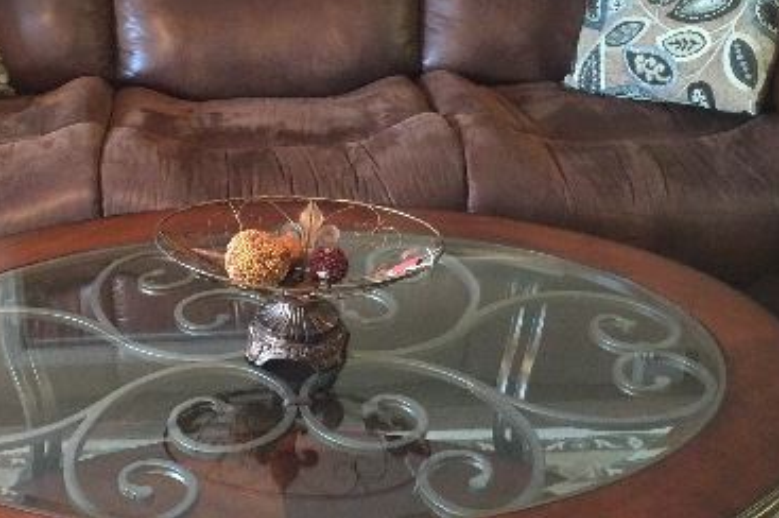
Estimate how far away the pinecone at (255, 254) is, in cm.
126.2
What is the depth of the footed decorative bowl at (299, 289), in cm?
128.8
